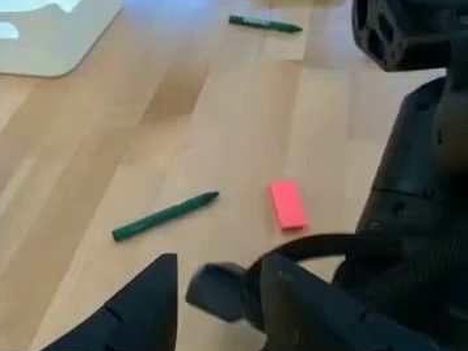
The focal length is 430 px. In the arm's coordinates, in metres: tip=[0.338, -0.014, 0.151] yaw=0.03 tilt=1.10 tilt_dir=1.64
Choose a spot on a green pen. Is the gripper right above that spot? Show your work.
Green pen: at (167, 216)
Going straight down, the gripper lands: below the image
Gap right in the image ≈ -0.034 m
Gap up in the image ≈ 0.156 m
Image right, in the arm's axes = (cos(yaw), sin(yaw)) = (cos(0.03), sin(0.03)) = (1.000, 0.030)
Image up, in the arm's axes = (-sin(yaw), cos(yaw)) = (-0.030, 1.000)
Move = gap right * image right + gap up * image up = -0.034 * (1.000, 0.030) + 0.156 * (-0.030, 1.000) = (-0.039, 0.155) m
New position = tip + move = (0.338, -0.014) + (-0.039, 0.155) = (0.299, 0.141) m
Distance to move = sqrt((-0.039)^2 + 0.155^2) = 0.160 m
Lined up (within 0.02 m)? 0.160 >= 0.02, so no
